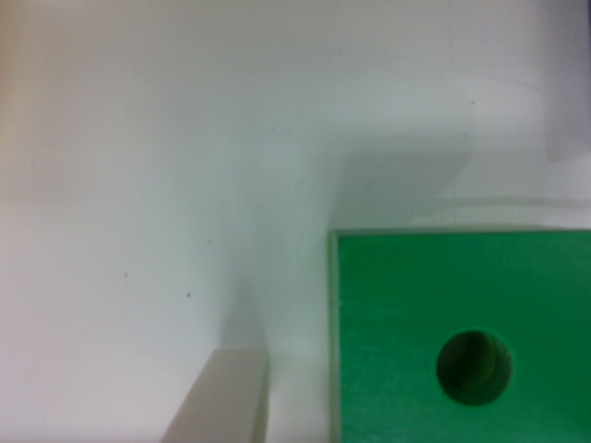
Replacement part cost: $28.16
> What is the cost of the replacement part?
The replacement part costs $28.16.
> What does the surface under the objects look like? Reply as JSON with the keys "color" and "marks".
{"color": "whitish grey", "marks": "a few small dark specks"}
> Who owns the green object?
Can't tell from the photo.
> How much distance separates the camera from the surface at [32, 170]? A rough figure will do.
15 cm
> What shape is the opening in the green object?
The opening is round.
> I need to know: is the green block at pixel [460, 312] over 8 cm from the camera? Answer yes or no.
yes
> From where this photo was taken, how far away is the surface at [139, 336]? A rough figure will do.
15 cm
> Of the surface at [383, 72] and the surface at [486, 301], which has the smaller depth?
the surface at [486, 301]
